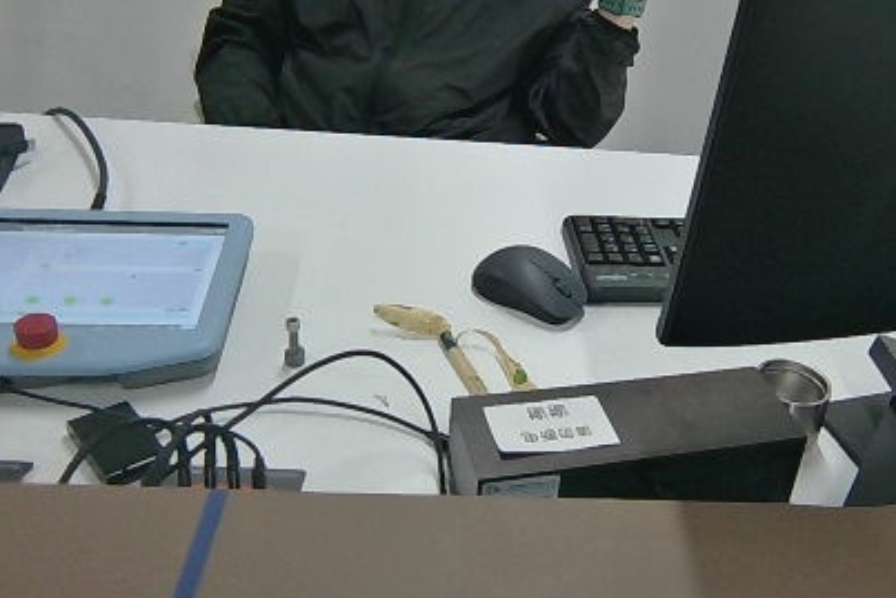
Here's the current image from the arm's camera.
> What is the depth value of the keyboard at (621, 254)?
969 millimeters
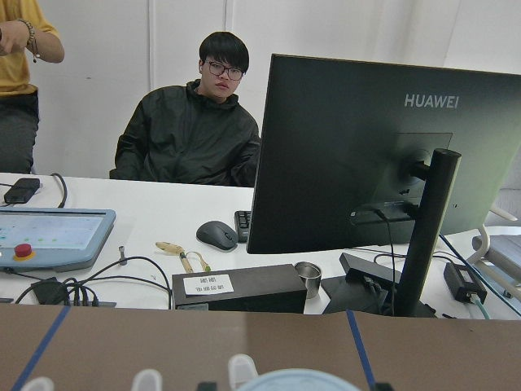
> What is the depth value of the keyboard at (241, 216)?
984 millimeters
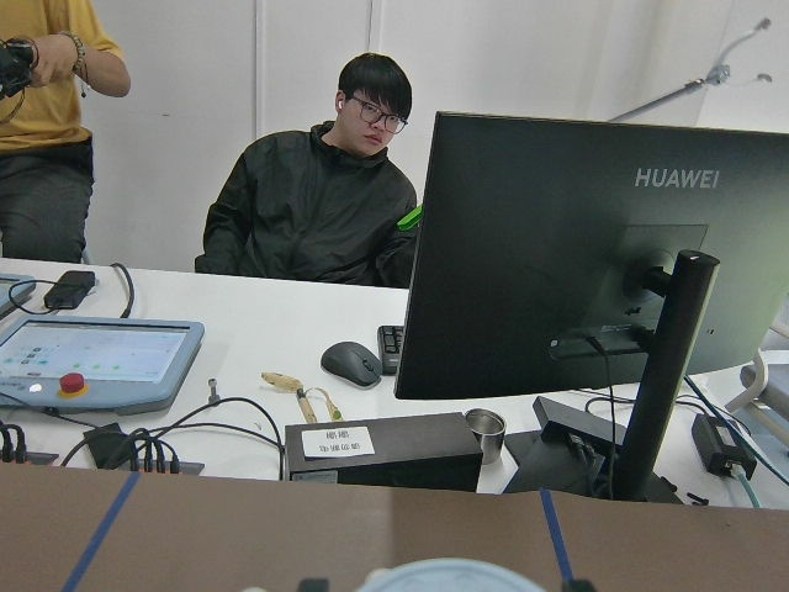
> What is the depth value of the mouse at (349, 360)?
899 millimeters
